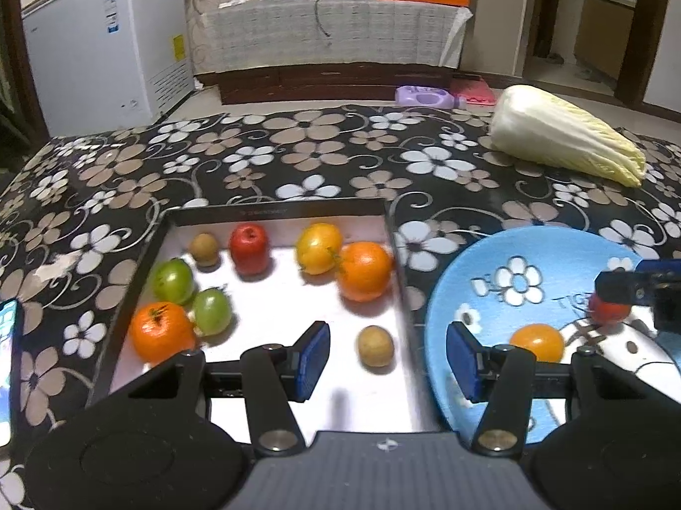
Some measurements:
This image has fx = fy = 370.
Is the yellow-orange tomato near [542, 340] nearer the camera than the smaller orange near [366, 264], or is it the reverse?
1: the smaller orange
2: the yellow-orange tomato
2
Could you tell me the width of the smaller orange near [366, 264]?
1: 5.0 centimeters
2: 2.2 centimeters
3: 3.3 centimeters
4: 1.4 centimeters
3
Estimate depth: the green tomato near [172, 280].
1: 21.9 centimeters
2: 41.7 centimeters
1
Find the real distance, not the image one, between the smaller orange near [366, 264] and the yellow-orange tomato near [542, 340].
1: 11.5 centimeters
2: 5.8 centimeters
1
